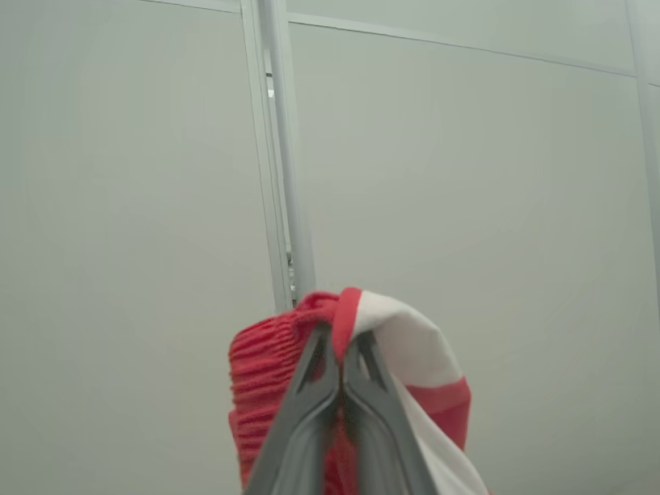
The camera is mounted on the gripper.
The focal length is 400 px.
Prompt: how far away is pixel (553, 261) from the camera in this shot
Answer in cm. Number only.
Response: 93.2

Prompt: Of pixel (69, 330) and pixel (308, 27), which lies nearer to the camera?
Response: pixel (69, 330)

Prompt: Is pixel (640, 124) or pixel (321, 8) the nearer one?
Response: pixel (321, 8)

Prompt: Estimate the real-world distance between pixel (571, 209) and pixel (321, 8). Answer in cm. Number only.
Response: 73.0

Prompt: From this vantage point, how far off is pixel (603, 19)? Answer in cm. Number only.
Response: 107.1

Prompt: distance from camera to pixel (571, 209)? Answer in cm. Number only.
Response: 96.5

Prompt: Give the 3D distance separating pixel (69, 330) and pixel (553, 261). Answer in cm. Number only.
Response: 97.0

Prompt: Next, the distance between pixel (640, 124) and pixel (308, 27). Answer in cm. Number only.
Response: 97.8

